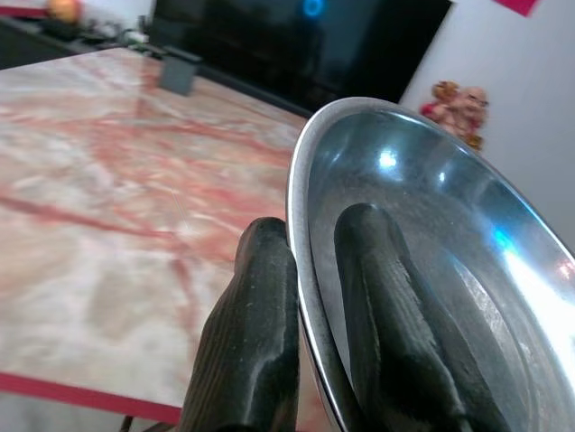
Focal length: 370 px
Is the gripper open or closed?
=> It is closed on the rim of a metal dish, with one finger on each side.
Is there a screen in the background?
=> Yes, a large dark one.
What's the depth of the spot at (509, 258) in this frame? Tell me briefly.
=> Maybe 19.7 cm.
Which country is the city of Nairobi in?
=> Kenya.
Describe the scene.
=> Two dark gripper fingers hold the rim of a shiny metal dish, tilted up above a table. The tabletop has a cream and reddish marbled pattern with a red edge. Behind it are a large dark screen, a pale wall and some blurry items.
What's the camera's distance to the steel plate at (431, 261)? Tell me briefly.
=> 18.0 cm from the camera.
